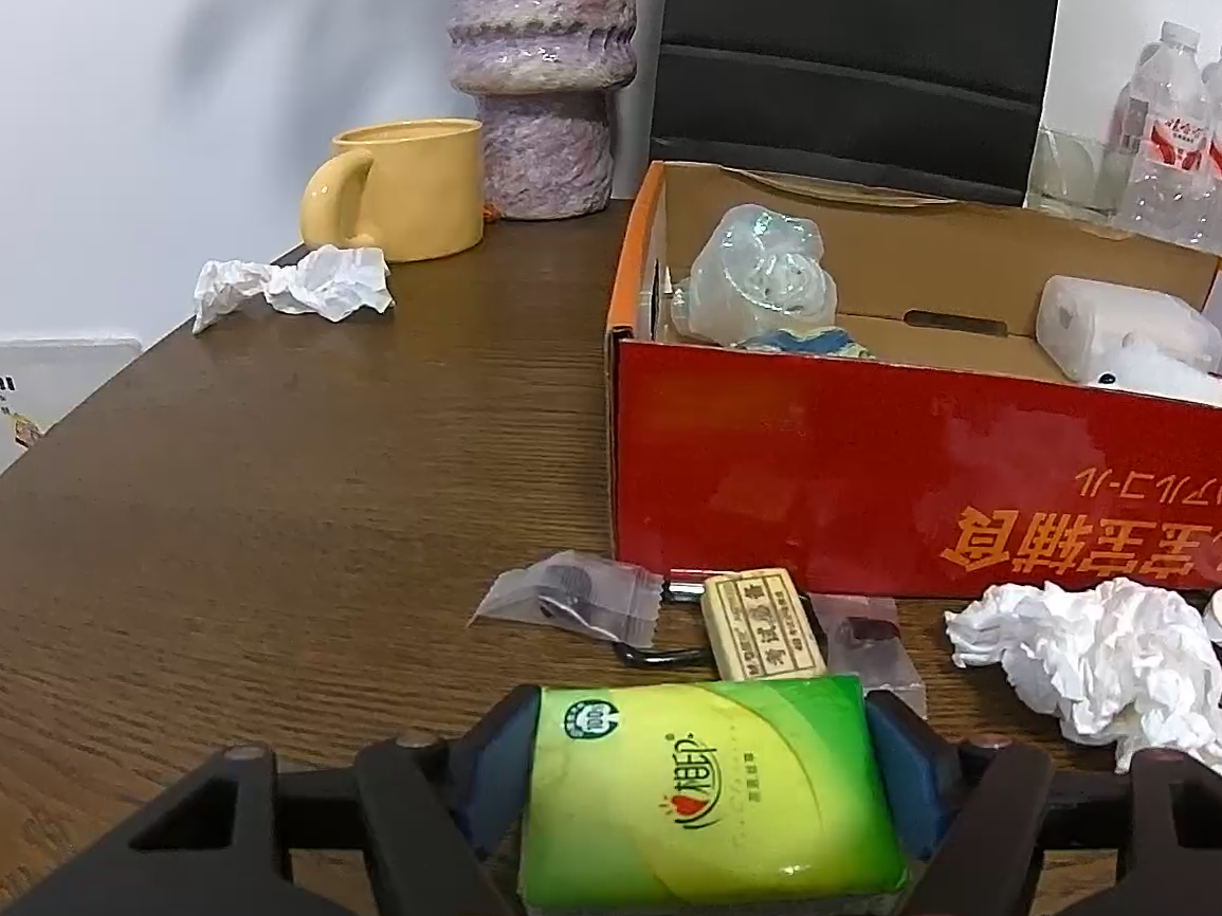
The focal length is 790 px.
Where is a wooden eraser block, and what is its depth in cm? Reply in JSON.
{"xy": [760, 636], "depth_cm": 17.6}
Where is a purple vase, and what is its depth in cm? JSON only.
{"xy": [542, 69], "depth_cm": 43.9}
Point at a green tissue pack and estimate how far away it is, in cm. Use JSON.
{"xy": [705, 793], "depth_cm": 12.4}
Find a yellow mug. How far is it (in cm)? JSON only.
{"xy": [398, 189], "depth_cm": 40.0}
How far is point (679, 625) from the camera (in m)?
0.197
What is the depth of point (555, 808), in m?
0.122
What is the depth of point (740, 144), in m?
0.471
